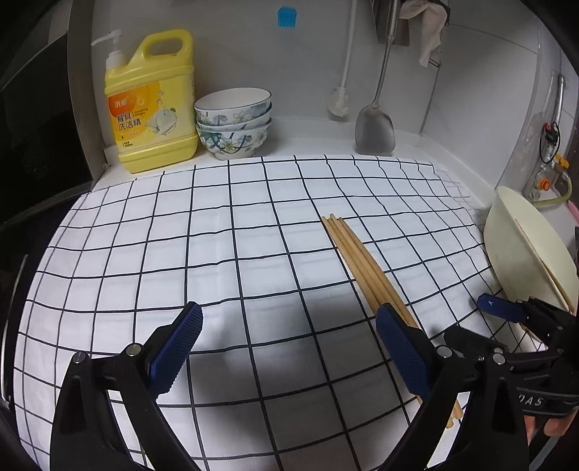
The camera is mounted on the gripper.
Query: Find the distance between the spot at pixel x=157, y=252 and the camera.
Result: ~18.7 cm
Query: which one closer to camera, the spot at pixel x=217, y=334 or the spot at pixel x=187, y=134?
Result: the spot at pixel x=217, y=334
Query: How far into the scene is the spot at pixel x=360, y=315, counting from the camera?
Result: ~16.5 cm
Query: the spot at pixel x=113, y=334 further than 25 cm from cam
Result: no
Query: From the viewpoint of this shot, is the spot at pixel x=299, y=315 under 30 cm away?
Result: yes
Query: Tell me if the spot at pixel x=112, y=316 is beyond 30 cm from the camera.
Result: no
